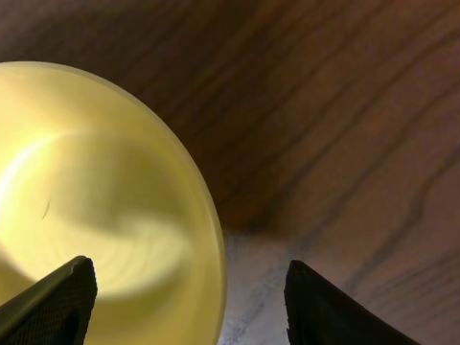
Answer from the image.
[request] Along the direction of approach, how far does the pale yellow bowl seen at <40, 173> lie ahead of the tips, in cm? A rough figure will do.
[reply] about 5 cm
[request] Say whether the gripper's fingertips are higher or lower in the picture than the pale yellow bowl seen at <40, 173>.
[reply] lower
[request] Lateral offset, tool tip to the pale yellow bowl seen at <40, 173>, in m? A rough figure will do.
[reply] 0.06 m to the left
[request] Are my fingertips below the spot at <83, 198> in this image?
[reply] yes
